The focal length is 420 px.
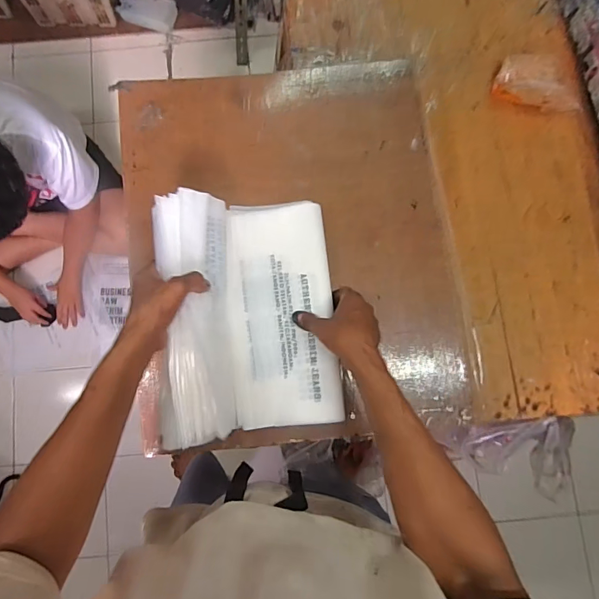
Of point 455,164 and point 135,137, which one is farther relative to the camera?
point 455,164

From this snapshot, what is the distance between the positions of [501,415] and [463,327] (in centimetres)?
13.2

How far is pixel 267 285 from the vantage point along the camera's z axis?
595mm

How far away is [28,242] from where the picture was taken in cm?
122.2

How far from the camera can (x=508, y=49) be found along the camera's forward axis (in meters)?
0.739

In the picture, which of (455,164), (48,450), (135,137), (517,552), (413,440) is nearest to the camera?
(48,450)

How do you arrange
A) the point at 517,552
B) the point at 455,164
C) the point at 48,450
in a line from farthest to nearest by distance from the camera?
1. the point at 517,552
2. the point at 455,164
3. the point at 48,450

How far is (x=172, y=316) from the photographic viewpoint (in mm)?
453

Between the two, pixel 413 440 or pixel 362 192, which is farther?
pixel 362 192

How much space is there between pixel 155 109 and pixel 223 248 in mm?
282

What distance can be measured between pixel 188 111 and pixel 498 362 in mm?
599

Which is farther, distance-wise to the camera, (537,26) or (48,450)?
(537,26)

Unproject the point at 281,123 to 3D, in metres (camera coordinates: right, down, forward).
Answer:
(-0.036, -0.275, 0.672)

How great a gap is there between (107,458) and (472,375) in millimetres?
500

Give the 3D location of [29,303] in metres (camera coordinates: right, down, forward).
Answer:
(-0.876, 0.012, 1.239)

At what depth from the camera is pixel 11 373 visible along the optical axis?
1216 millimetres

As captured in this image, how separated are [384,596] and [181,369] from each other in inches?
11.41

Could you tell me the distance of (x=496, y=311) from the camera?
66.2 cm

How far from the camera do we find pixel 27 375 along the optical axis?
4.026 feet

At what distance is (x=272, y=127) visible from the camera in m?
0.670

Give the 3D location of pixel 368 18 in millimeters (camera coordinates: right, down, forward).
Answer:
(105, -461, 732)

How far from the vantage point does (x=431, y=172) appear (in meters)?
0.686

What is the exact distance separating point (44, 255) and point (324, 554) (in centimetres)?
131.7
